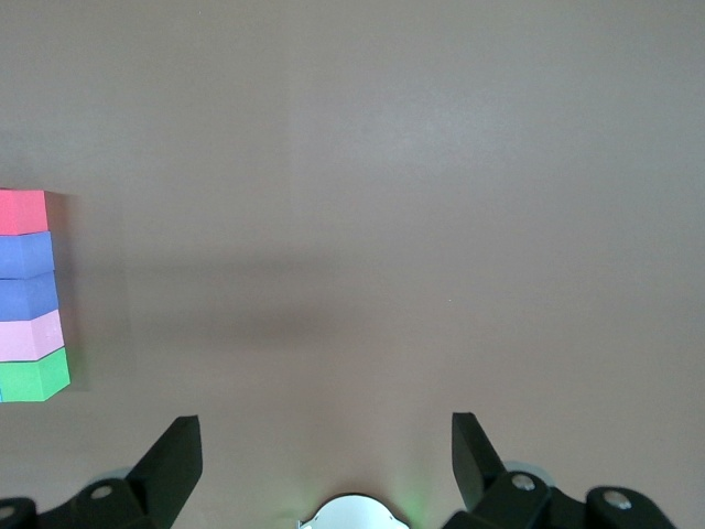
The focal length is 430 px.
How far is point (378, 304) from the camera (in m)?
0.65
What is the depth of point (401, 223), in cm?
63.0
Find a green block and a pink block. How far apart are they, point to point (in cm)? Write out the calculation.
Green block: pixel (25, 380), depth ~ 60.9 cm
Pink block: pixel (30, 341), depth ~ 59.7 cm
Difference in the image plane ~ 6.1 cm
Depth difference = 60.9 - 59.7 = 1.2 cm
Straight-line distance = sqrt(difference in the image plane**2 + depth difference**2) = sqrt(6.1**2 + 1.2**2) = 6.2 cm
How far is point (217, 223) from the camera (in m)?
0.63
